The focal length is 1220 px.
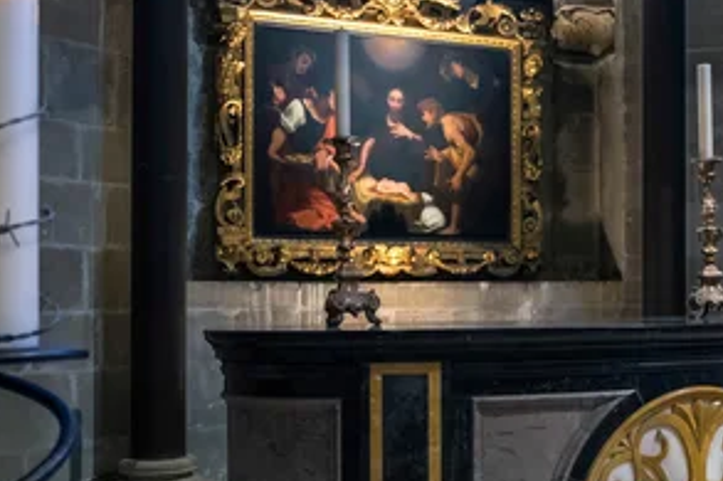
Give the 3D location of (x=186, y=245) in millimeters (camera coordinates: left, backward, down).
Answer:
(697, -5035, 25)

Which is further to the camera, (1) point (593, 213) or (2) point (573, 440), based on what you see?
(1) point (593, 213)

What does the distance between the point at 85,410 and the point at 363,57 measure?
2072 millimetres

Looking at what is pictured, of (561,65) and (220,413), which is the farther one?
(561,65)

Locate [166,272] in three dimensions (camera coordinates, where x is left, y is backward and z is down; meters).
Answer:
(0.74, -4.83, 0.13)

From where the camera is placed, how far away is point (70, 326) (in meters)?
4.74

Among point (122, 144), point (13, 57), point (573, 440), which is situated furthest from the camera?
point (122, 144)

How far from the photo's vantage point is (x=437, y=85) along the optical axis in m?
5.90

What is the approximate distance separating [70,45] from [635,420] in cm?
270

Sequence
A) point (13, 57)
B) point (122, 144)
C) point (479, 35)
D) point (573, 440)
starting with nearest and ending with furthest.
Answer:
point (13, 57) < point (573, 440) < point (122, 144) < point (479, 35)

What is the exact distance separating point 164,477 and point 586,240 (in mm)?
2627

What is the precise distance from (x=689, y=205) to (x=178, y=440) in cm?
299

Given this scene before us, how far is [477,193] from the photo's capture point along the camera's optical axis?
5987mm

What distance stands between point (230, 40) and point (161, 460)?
6.11 ft

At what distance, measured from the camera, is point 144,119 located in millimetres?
4902

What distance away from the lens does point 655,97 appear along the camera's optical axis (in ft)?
19.4

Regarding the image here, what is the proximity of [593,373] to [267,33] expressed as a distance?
9.37 feet

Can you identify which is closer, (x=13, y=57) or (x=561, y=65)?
(x=13, y=57)

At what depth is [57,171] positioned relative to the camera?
4.73 m

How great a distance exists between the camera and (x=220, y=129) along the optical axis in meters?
5.44

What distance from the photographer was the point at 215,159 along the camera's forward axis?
548 cm

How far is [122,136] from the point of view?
4992 millimetres

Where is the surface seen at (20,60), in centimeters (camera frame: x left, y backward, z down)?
(40, -151, -21)
